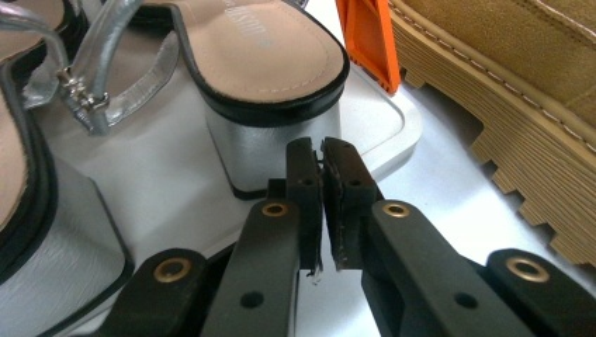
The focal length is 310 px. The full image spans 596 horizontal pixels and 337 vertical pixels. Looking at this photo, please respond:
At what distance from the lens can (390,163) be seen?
14.3 cm

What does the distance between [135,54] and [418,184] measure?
173 millimetres

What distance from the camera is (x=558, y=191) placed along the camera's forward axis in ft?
0.393

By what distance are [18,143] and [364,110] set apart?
135mm

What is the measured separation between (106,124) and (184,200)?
0.041m

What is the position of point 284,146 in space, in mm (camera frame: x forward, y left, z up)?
(94, 4, 7)

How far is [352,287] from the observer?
0.121m

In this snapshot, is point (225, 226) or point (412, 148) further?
point (412, 148)

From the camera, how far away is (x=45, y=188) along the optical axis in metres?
0.078

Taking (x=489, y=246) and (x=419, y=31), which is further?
(x=419, y=31)

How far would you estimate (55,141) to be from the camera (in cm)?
14.1

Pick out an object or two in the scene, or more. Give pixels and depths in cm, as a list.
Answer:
- silver block-heeled sandal (271, 77): 9.2 cm

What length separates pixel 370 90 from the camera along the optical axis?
165mm

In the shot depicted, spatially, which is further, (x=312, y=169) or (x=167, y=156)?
(x=167, y=156)

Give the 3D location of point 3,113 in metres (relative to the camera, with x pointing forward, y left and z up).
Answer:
(0.088, 0.086, 0.016)

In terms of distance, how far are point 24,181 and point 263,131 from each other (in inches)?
2.38

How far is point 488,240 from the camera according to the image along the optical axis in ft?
0.441

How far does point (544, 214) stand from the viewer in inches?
5.04
